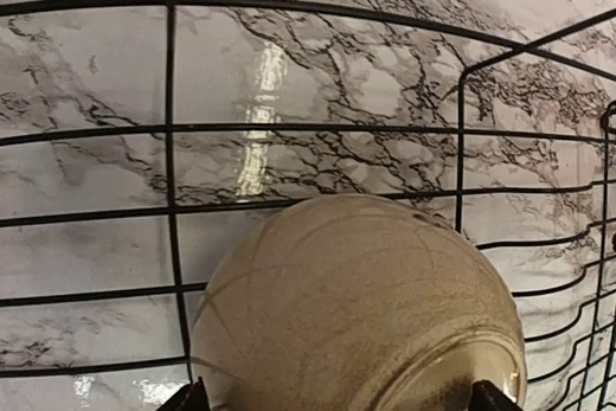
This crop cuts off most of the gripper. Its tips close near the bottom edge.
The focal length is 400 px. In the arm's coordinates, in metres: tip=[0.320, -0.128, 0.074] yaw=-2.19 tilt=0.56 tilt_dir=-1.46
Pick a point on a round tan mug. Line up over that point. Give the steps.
Round tan mug: pixel (351, 323)
Where the gripper would land: (337, 406)
Offset right in the image ≈ 0.002 m
Offset up in the image ≈ 0.025 m
Image right, in the arm's axes = (cos(yaw), sin(yaw)) = (cos(-2.19), sin(-2.19)) = (-0.580, -0.814)
Image up, in the arm's axes = (-sin(yaw), cos(yaw)) = (0.814, -0.580)
Move = offset right × image right + offset up × image up = 0.002 × (-0.580, -0.814) + 0.025 × (0.814, -0.580) = (0.019, -0.016) m
New position = tip + move = (0.320, -0.128) + (0.019, -0.016) = (0.339, -0.144) m
Length of the move = √(0.019² + (-0.016)²) = 0.025 m
Lined up already (within 0.02 m)? 0.025 ≥ 0.02, so no
